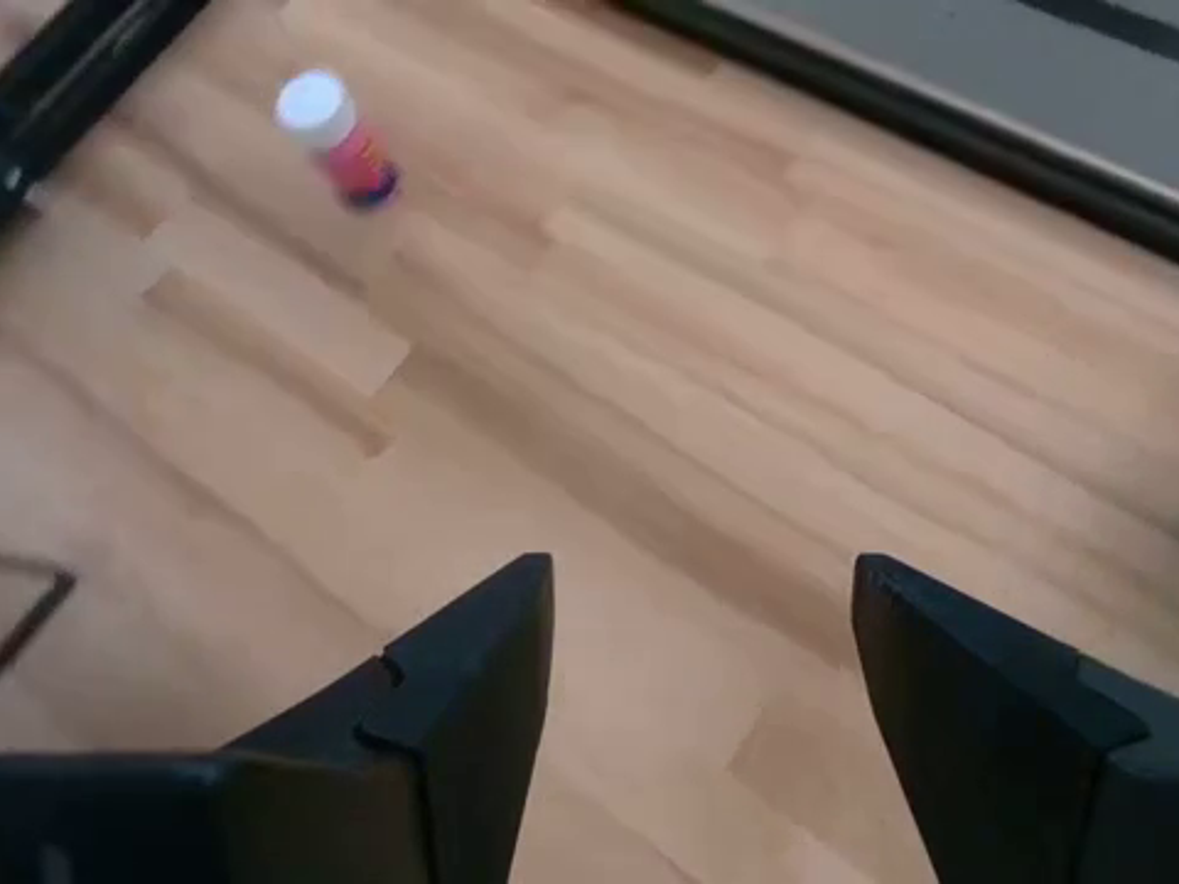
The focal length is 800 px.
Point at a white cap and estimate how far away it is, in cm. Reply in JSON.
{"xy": [313, 99], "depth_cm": 42.5}
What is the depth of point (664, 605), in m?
0.395
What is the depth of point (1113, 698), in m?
0.066
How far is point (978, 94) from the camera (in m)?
0.470
